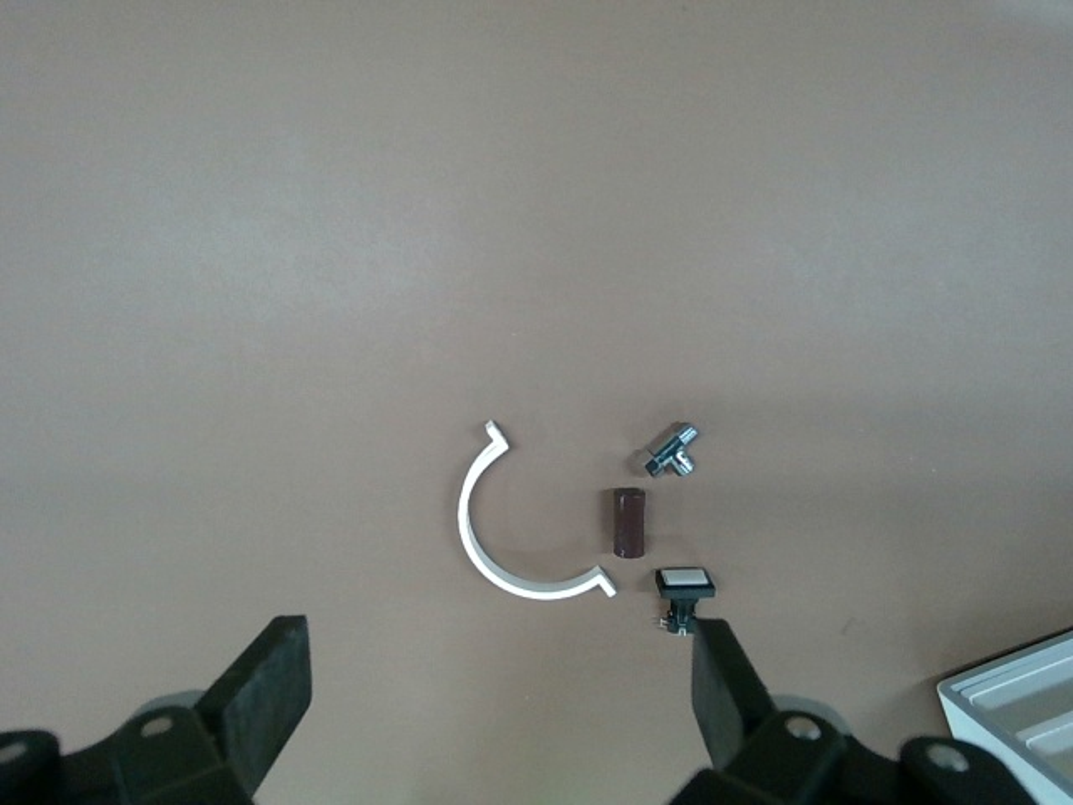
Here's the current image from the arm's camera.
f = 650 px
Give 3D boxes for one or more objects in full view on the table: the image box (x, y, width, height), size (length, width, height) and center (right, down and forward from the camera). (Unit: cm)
1. metal pipe fitting: [644, 423, 55, 53]; [4.7, 4.4, 1.8]; [12.5, 4.4, 60.5] cm
2. dark brown cylinder: [612, 488, 33, 70]; [6.2, 2.7, 2.2]; [8.5, 11.0, 61.0] cm
3. white curved plastic handle: [458, 421, 159, 179]; [19.5, 9.2, 2.1]; [-1.7, 12.4, 60.9] cm

